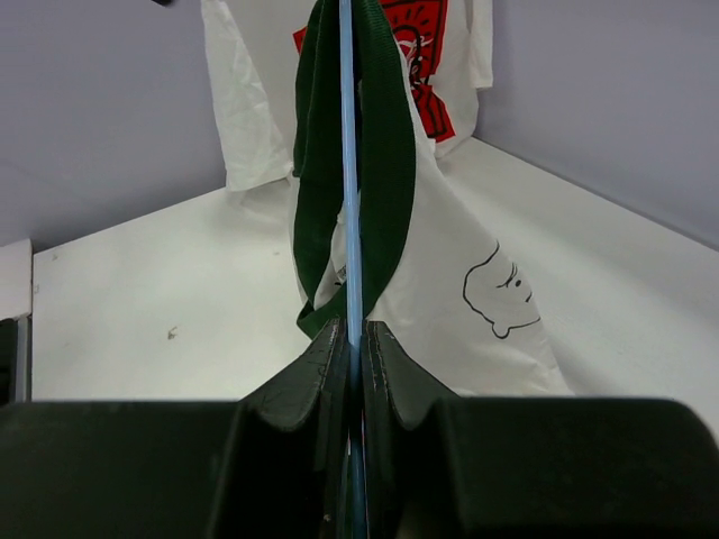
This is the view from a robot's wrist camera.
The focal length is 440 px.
Prompt: Report the depth value at the surface at (58, 96). Give it in centimeters. Answer in a sentence.
Response: From the lens, the surface at (58, 96) is about 58.1 cm away.

Prompt: distance camera the surface at (667, 442)
Give it in centimeters. Answer in a sentence.
Response: From the lens, the surface at (667, 442) is about 3.1 cm away.

Prompt: From where the camera stands, is the surface at (566, 335) or the surface at (239, 246) closer? Answer in a sentence.
Response: Looking at the surface at (566, 335) and the surface at (239, 246), the camera sits closer to the surface at (566, 335).

Prompt: Report the point-to-point distance between the surface at (667, 442) and the surface at (526, 216). Give it in centimeters. Answer in a sentence.
Response: The distance separating the surface at (667, 442) and the surface at (526, 216) is roughly 58.9 cm.

Prompt: the depth at the surface at (526, 216), in centimeters? Answer in a sentence.
Response: The camera sees the surface at (526, 216) at a depth of 57.9 cm.

Prompt: What's the distance from my viewpoint to the surface at (41, 124), in centimeters? Answer in a sentence.
Response: In camera coordinates, the surface at (41, 124) has a depth of 58.7 cm.

Prompt: Checking: how far is the surface at (239, 246) from the surface at (229, 249), in centimeters? Answer in a sentence.
Response: The direct distance between the surface at (239, 246) and the surface at (229, 249) works out to 1.4 cm.

